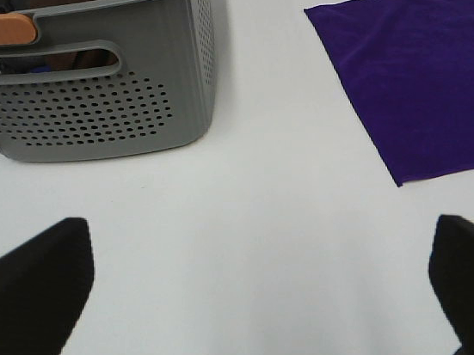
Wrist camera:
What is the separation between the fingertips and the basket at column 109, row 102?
The gap is 311 millimeters.

